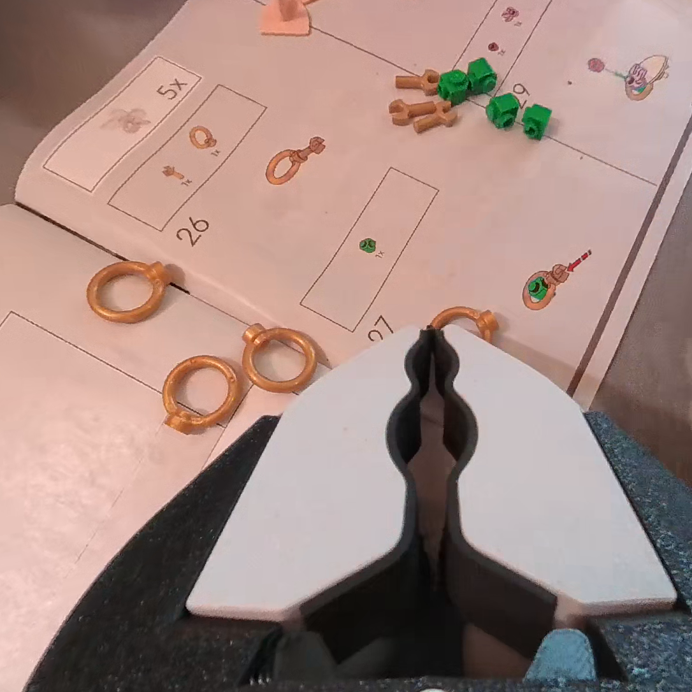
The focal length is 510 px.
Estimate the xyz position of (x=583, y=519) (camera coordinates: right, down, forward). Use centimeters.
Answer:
(3.5, 2.5, 6.9)

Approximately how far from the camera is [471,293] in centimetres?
14.7

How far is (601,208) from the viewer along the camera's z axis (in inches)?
5.92

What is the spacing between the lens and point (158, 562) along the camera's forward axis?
0.074 metres

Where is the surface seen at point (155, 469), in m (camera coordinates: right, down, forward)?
(-0.047, 0.032, 0.142)

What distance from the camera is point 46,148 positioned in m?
0.175

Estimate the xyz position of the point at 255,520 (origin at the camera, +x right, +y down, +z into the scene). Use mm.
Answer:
(-12, 26, 78)

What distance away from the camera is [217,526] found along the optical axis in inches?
3.08

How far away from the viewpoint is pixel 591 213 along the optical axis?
150 mm

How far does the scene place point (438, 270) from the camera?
0.150 m

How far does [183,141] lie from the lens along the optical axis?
17.2 centimetres

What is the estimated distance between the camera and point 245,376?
146 mm

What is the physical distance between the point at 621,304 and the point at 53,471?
0.527 ft
